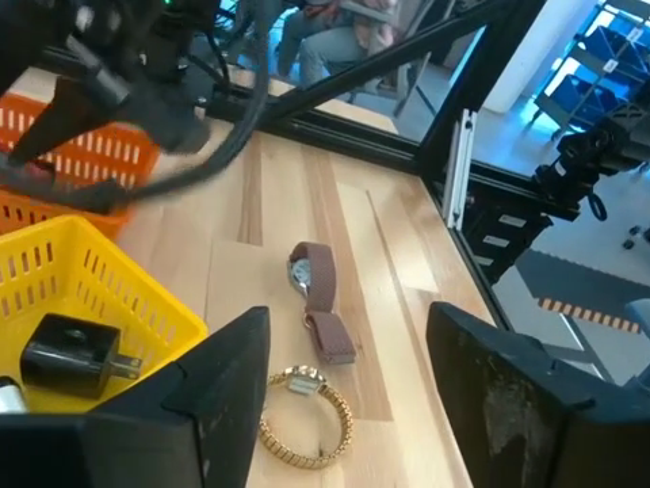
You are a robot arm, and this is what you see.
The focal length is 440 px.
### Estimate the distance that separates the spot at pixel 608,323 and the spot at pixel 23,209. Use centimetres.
252.8 centimetres.

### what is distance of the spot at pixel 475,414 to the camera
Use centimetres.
8.3 centimetres.

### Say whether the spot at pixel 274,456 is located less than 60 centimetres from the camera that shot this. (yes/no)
Yes.

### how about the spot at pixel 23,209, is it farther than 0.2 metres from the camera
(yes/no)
Yes.

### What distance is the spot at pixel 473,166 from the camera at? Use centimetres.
65.5 centimetres.

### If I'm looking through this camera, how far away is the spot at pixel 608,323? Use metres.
2.181 metres.

